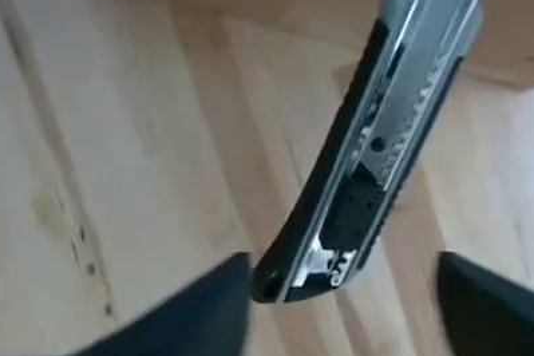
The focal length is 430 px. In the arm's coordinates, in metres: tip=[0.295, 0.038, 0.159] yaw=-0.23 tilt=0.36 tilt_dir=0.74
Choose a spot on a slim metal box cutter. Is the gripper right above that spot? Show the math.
Slim metal box cutter: pixel (427, 24)
Spot straight below the gripper: (268, 210)
Gap right in the picture ≈ 0.029 m
Gap up in the picture ≈ 0.068 m
Picture right, in the arm's axes = (cos(yaw), sin(yaw)) = (cos(-0.23), sin(-0.23)) = (0.974, -0.228)
Picture up, in the arm's axes = (-sin(yaw), cos(yaw)) = (0.228, 0.974)
Move = gap right * picture right + gap up * picture up = 0.029 * (0.974, -0.228) + 0.068 * (0.228, 0.974) = (0.044, 0.060) m
Target = tip + move = (0.295, 0.038) + (0.044, 0.060) = (0.339, 0.098) m
Distance to move = sqrt(0.044^2 + 0.060^2) = 0.074 m
Lined up (within 0.02 m)? 0.074 >= 0.02, so no
